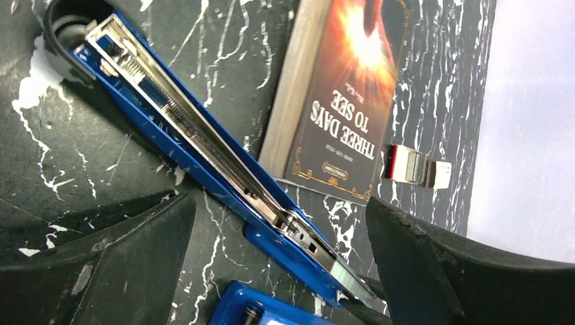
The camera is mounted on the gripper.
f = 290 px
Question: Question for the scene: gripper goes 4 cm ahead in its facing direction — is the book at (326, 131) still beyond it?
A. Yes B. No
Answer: A

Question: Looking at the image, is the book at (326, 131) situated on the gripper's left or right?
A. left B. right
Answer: B

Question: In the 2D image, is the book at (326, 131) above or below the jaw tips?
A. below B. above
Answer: B

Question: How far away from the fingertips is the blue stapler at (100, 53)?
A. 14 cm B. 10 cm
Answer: B

